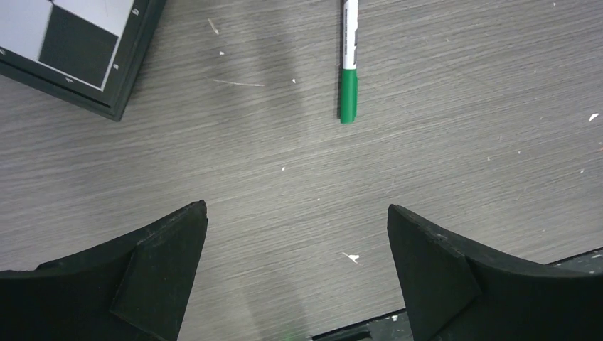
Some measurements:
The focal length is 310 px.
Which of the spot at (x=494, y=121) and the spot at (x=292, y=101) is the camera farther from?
The spot at (x=494, y=121) is farther.
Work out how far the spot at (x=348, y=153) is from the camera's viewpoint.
The camera is 11 inches from the spot at (x=348, y=153).
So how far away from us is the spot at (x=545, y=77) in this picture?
It's 11 inches away.
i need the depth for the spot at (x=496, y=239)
I'd estimate 14 inches.
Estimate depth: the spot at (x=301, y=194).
The depth is 11 inches.
